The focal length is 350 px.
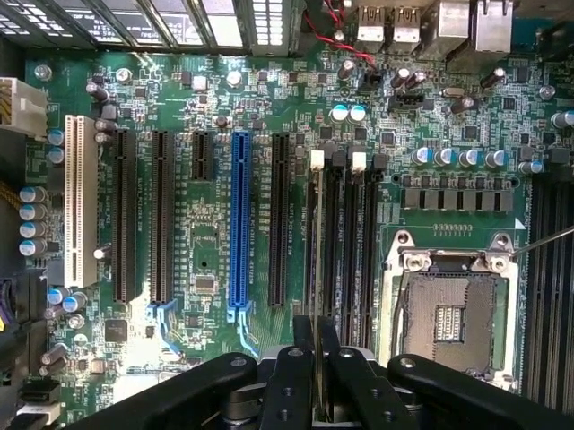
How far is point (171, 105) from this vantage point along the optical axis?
0.187 metres

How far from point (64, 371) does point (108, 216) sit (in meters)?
0.089

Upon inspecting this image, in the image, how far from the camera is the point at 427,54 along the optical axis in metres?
0.182

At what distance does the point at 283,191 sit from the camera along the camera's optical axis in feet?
0.603

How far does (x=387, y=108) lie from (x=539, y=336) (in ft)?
0.503

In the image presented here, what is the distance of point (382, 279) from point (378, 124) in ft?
0.275

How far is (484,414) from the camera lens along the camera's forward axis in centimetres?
8.0

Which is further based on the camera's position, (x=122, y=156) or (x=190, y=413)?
(x=122, y=156)

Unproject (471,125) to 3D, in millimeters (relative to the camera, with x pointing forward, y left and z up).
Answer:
(191, -101, 51)

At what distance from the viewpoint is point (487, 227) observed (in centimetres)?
19.4

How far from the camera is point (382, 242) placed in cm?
19.3

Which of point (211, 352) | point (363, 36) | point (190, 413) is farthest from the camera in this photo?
point (211, 352)

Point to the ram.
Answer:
(317, 354)

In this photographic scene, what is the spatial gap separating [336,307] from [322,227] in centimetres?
4.5

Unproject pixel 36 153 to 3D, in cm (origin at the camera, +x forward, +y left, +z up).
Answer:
(18.6, 13.3, 3.5)

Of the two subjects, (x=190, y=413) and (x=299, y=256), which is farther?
(x=299, y=256)

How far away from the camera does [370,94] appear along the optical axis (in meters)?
0.190

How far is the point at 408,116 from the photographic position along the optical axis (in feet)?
0.624
